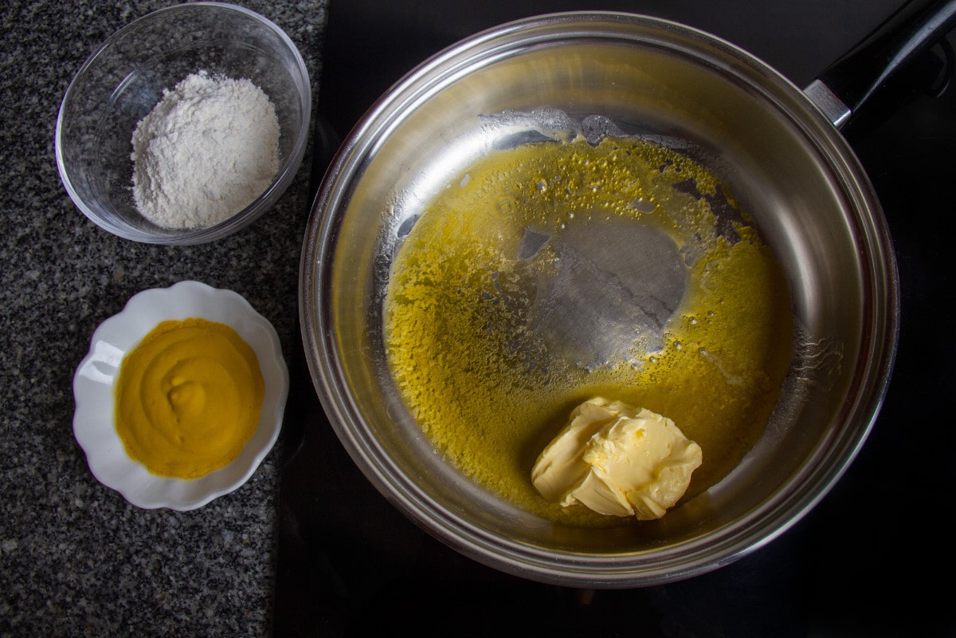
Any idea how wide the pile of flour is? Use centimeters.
8

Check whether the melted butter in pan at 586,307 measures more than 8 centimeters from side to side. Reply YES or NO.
YES.

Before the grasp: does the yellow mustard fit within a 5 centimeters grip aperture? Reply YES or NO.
NO.

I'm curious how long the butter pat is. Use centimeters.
7

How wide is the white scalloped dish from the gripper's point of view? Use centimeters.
10

